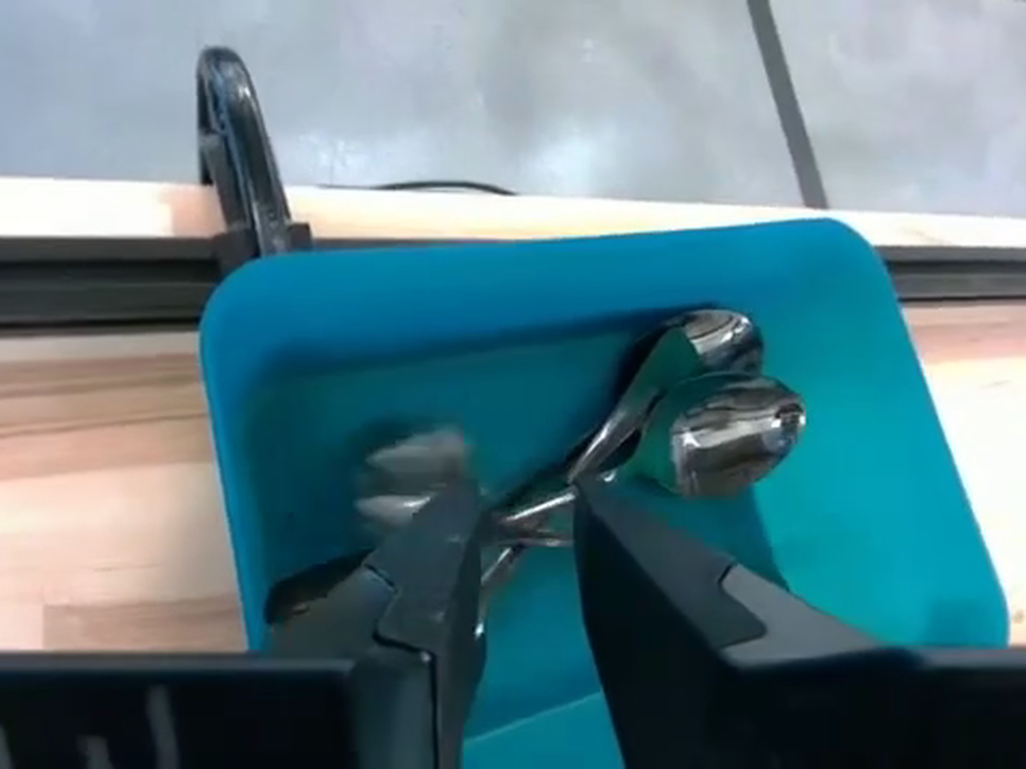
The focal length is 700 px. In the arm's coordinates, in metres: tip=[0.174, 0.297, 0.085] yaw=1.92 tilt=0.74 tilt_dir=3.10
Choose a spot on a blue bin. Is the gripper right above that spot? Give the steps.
Blue bin: pixel (471, 338)
Going straight down, the gripper lands at: (397, 558)
Offset right in the picture ≈ 0.018 m
Offset up in the picture ≈ 0.064 m
Picture right, in the arm's axes = (cos(yaw), sin(yaw)) = (cos(1.92), sin(1.92)) = (-0.342, 0.940)
Picture up, in the arm's axes = (-sin(yaw), cos(yaw)) = (-0.940, -0.342)
Move = offset right * picture right + offset up * picture up = 0.018 * (-0.342, 0.940) + 0.064 * (-0.940, -0.342) = (-0.066, -0.005) m
Target = tip + move = (0.174, 0.297) + (-0.066, -0.005) = (0.108, 0.292) m
Distance to move = sqrt((-0.066)^2 + (-0.005)^2) = 0.066 m
Lined up (within 0.02 m)? 0.066 >= 0.02, so no
